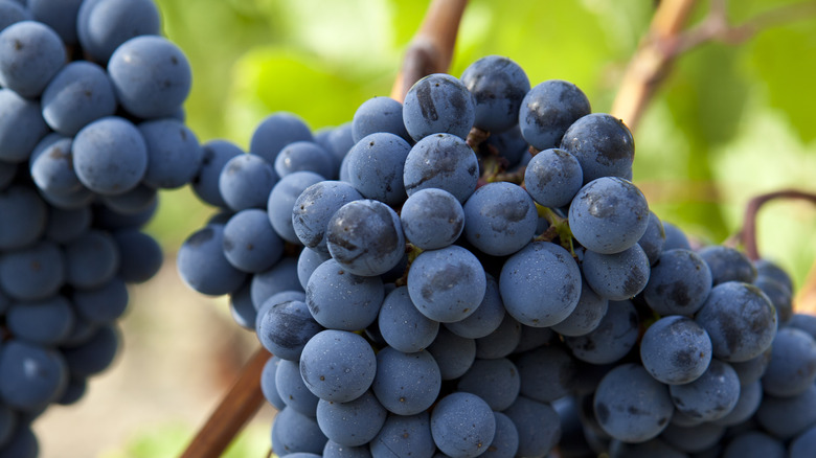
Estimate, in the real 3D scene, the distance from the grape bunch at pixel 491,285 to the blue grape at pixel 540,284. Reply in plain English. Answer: The grape bunch at pixel 491,285 and the blue grape at pixel 540,284 sit about 1.1 cm from each other.
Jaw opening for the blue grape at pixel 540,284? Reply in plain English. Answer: The estimated width of the blue grape at pixel 540,284 is 1.4 cm.
